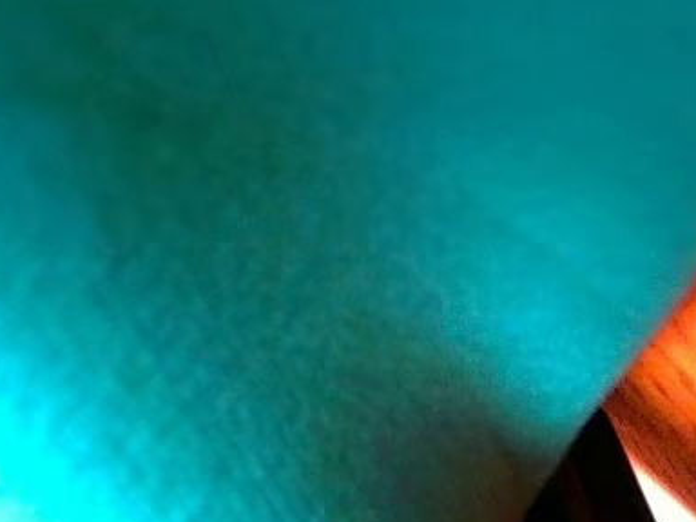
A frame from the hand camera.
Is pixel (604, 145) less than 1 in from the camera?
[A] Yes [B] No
B
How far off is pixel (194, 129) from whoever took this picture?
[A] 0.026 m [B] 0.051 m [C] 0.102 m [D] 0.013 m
B
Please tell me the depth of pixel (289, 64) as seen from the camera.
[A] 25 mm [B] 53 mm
B
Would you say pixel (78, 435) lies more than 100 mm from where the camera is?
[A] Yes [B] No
B
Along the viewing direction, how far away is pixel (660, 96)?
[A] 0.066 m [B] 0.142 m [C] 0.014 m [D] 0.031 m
A
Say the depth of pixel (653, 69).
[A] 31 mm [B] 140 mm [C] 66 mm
C
